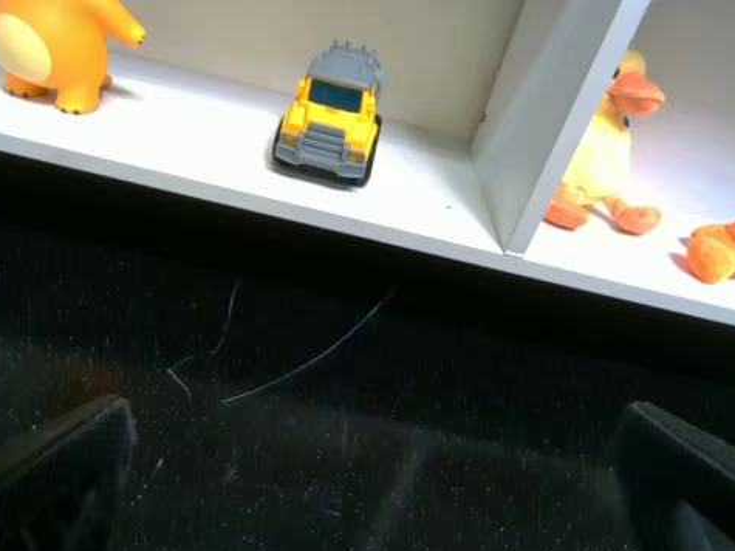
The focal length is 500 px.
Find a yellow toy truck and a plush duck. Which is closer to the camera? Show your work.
Yellow toy truck: at (331, 121), depth ≈ 29.4 cm
Plush duck: at (596, 177), depth ≈ 34.2 cm
Compare the depths: 29.4 < 34.2
Answer: yellow toy truck
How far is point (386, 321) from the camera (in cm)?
37.5
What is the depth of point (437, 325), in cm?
38.4
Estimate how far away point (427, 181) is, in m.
0.363
